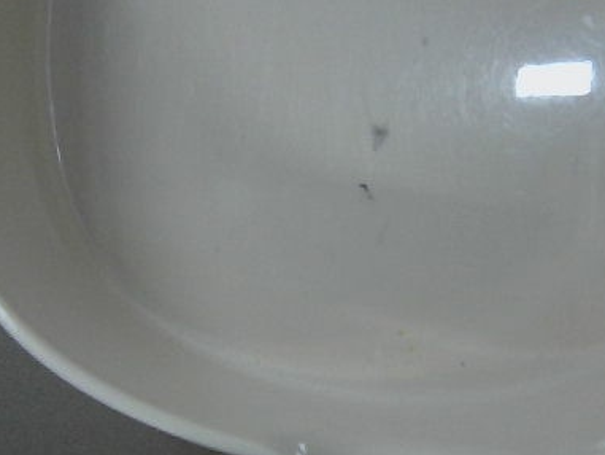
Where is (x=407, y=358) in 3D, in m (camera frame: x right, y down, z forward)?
(0.028, 0.035, 0.195)

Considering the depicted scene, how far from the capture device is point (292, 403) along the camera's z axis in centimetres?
18.1

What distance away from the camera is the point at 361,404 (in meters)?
0.18

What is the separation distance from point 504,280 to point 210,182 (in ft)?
0.28

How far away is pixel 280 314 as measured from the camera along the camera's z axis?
198 mm

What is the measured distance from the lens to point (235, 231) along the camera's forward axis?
0.20m

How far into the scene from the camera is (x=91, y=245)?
0.20 m

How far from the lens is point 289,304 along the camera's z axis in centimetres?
19.9

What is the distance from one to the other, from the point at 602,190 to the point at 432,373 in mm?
72

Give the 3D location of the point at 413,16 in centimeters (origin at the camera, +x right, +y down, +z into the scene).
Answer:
(3.3, -6.3, 21.9)

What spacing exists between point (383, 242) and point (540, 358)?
0.05 metres

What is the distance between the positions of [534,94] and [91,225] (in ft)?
0.43

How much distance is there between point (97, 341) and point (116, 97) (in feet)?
0.24

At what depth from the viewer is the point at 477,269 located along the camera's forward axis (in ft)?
0.66

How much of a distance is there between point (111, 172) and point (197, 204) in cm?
2.6

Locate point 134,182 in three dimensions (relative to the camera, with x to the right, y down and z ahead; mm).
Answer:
(-47, -13, 207)

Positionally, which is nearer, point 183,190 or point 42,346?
point 42,346

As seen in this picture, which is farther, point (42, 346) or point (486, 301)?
point (486, 301)

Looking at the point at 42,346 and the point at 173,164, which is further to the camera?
the point at 173,164

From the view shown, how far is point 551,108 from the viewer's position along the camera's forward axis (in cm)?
21.2

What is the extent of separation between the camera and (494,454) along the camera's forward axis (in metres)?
0.16
